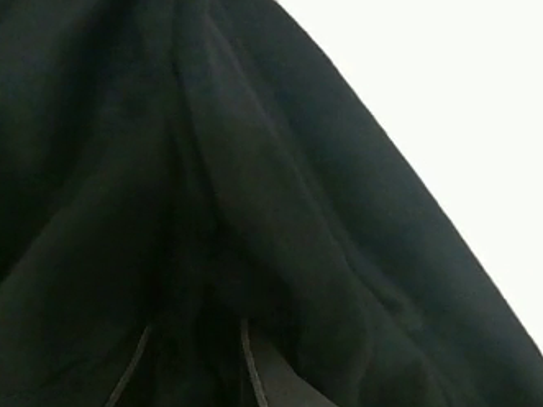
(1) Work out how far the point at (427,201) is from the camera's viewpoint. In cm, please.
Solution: 14.8 cm
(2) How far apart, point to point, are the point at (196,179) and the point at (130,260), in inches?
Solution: 1.0 in
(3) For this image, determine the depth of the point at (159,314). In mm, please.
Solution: 150 mm
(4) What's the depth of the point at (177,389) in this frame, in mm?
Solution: 150 mm
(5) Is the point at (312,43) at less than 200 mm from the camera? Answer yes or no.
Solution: yes
